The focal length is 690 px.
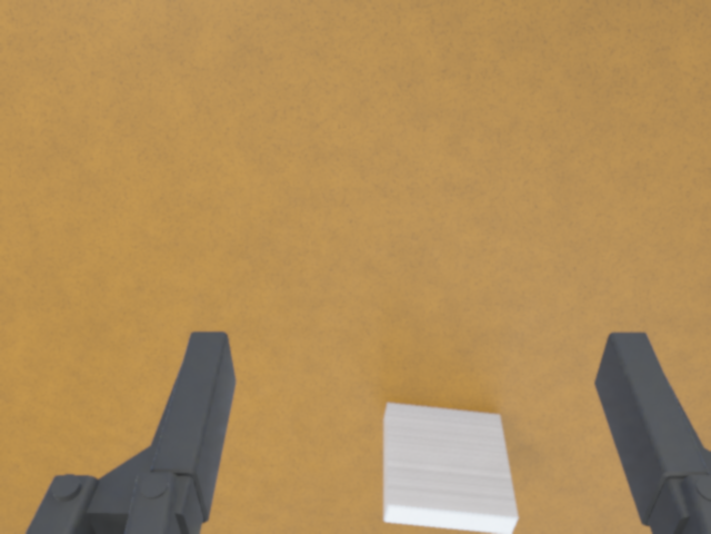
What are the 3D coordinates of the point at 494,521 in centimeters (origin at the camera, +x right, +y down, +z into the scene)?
(29.1, 52.9, 144.0)

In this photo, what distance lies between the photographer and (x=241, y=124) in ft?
4.09

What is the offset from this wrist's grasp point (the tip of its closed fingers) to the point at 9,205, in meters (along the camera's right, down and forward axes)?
(-0.697, -0.142, 1.212)

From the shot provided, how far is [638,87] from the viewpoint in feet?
3.88

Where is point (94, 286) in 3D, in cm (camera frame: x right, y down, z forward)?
(-55.8, 4.2, 147.9)

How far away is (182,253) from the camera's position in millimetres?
1419

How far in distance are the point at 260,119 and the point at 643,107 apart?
673 millimetres

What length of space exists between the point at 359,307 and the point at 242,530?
0.90 m

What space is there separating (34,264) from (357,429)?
2.745 ft

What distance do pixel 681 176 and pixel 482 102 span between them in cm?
40.5

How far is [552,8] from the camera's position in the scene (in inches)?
43.69

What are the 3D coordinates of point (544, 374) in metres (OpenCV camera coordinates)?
(0.435, 0.246, 1.586)

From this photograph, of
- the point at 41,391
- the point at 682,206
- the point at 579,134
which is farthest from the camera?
the point at 41,391

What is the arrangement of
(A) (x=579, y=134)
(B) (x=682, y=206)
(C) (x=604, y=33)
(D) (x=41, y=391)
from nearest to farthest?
(C) (x=604, y=33), (A) (x=579, y=134), (B) (x=682, y=206), (D) (x=41, y=391)

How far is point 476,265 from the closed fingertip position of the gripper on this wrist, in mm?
1281

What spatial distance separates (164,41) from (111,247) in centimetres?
46.0

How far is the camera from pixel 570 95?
119.3 cm

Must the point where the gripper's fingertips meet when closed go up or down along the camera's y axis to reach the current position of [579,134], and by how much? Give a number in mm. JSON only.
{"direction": "up", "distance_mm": 258}

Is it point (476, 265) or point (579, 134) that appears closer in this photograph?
point (579, 134)

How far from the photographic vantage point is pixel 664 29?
112.3cm

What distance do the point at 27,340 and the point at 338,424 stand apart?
0.75 m

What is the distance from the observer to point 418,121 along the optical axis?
4.042ft

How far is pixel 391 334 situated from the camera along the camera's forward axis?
1.53m

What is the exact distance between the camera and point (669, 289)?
4.698 feet

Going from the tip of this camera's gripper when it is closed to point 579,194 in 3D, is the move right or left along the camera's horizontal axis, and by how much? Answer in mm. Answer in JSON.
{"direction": "right", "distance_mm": 410}

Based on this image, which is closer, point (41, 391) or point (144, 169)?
point (144, 169)
